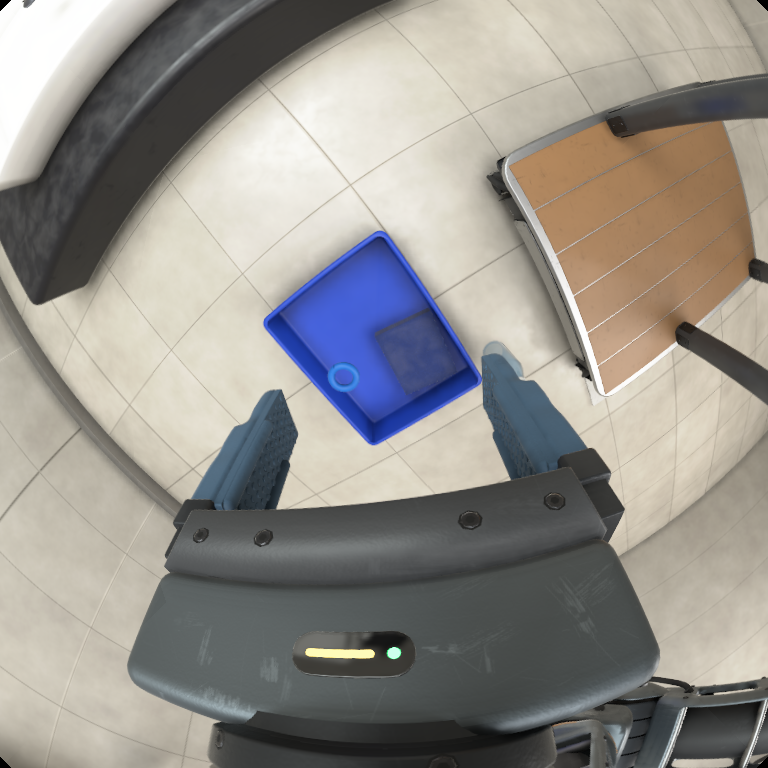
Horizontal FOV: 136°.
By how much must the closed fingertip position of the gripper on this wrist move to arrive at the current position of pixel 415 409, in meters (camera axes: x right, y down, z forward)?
(0.073, 0.052, 0.589)

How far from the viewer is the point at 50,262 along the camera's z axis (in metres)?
0.39

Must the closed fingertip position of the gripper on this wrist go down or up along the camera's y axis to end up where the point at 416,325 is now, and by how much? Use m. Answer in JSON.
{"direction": "up", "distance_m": 0.129}

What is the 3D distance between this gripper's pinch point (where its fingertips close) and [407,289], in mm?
546

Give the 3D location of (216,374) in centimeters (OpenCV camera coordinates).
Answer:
(-42.9, -2.4, 75.1)

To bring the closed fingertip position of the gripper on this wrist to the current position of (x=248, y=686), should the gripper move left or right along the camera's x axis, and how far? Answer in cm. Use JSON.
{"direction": "left", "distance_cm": 2.1}

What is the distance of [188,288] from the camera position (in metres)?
0.64

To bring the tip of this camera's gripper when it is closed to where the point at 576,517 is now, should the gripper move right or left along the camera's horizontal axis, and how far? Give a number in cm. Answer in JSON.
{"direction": "right", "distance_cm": 3.7}

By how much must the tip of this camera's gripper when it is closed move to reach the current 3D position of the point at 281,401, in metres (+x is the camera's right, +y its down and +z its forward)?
(-0.049, 0.002, -0.005)

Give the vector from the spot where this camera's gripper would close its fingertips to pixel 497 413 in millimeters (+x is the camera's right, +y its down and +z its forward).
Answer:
(46, 5, -28)

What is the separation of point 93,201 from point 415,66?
0.70 metres

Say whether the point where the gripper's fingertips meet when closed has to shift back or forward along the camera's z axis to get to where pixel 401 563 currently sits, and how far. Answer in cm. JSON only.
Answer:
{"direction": "back", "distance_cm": 10.2}

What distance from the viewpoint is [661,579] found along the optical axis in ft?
3.33

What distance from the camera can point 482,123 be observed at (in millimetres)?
488

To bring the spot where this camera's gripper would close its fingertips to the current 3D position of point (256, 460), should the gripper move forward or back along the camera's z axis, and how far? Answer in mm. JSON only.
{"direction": "back", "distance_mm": 45}

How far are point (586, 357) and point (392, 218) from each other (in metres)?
0.50

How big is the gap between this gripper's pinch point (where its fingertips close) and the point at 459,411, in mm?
686

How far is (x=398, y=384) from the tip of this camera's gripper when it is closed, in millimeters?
611

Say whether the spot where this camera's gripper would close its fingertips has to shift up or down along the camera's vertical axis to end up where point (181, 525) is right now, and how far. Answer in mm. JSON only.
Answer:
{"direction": "down", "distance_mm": 36}

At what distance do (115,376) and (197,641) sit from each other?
1.06 meters
